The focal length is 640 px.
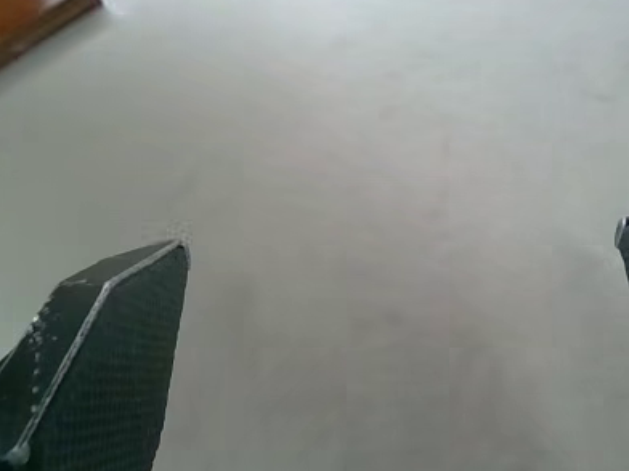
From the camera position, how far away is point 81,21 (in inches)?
8.43

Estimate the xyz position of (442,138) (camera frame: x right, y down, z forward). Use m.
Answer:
(0.031, -0.024, 0.152)

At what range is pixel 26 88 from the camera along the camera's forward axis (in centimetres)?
20.0

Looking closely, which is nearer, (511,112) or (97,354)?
(97,354)

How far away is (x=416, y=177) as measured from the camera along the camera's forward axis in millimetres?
147

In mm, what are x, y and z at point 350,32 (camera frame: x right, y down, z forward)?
(10, -59, 182)

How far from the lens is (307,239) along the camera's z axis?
14.2 centimetres

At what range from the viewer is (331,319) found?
0.423ft

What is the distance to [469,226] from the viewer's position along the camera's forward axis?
136 millimetres

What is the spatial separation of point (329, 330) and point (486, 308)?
0.103ft

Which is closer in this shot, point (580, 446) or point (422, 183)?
point (580, 446)

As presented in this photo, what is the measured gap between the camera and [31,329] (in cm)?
7.0

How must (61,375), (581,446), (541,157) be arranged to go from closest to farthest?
(61,375), (581,446), (541,157)

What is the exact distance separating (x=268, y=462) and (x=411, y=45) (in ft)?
0.38

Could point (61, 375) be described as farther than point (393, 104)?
No

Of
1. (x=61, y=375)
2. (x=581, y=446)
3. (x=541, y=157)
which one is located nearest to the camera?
(x=61, y=375)

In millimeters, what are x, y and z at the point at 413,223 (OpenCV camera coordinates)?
(22, -3, 140)

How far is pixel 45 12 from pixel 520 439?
0.19 m

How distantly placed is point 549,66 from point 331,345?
0.301ft

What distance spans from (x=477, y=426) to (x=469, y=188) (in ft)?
0.18

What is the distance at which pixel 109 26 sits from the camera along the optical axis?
210 millimetres

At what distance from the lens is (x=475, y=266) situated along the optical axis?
129 mm

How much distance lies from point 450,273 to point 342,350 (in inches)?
1.08
